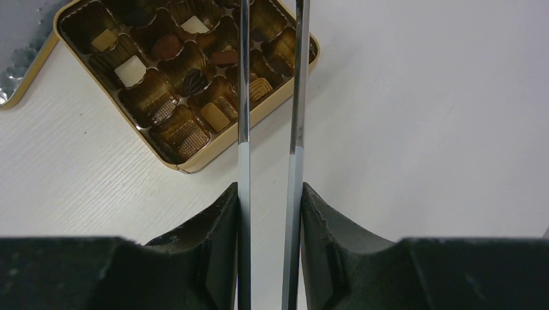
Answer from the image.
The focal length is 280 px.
How far does the spot at pixel [297, 206] lie from the point of view of this shot, in centimetres?
12.2
How far does the spot at pixel [332, 27] lie from the point of view of this shot, in centimetres?
33.2
How far does the spot at pixel [546, 152] lie from the point of view of this shot, in centimetres?
33.4
How far does the spot at pixel [120, 45] lie from the point of view of this shot, in centimetres?
26.7
